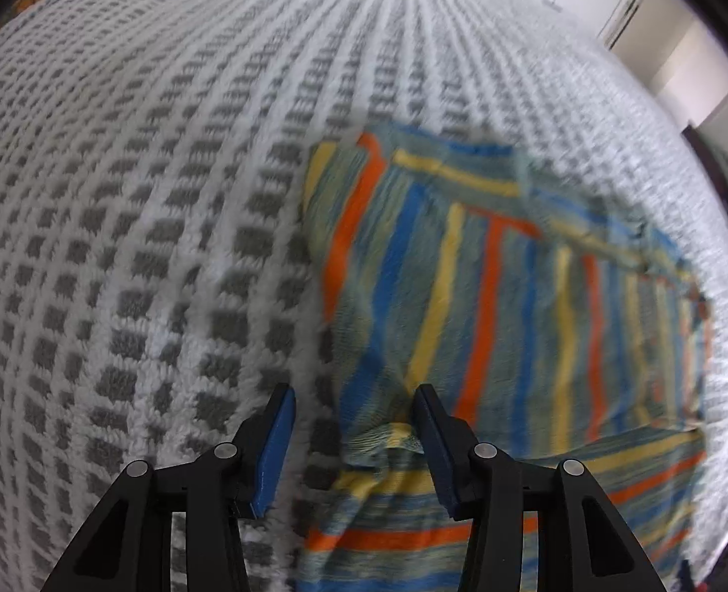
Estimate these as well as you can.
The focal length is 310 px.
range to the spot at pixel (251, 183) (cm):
15.6
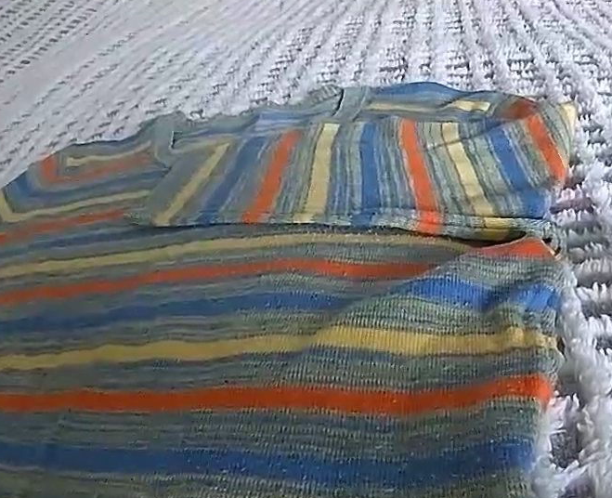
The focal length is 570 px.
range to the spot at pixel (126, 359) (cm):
21.4
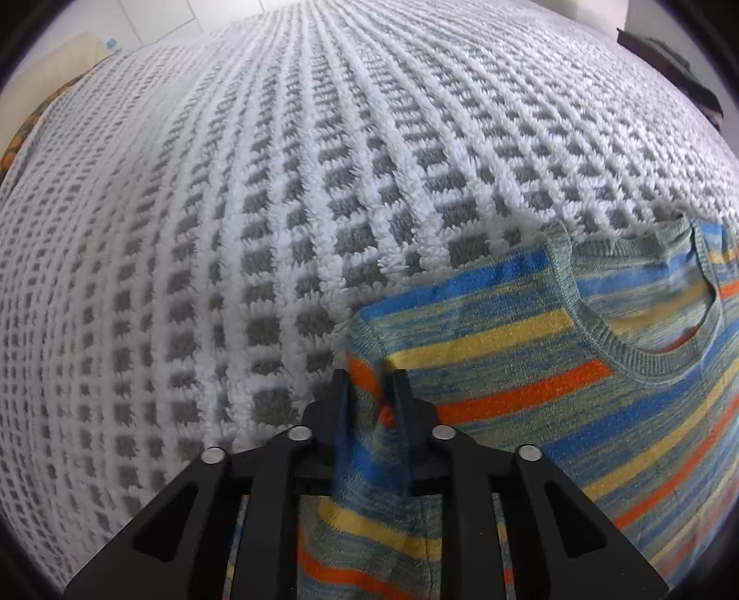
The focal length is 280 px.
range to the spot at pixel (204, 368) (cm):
13.4
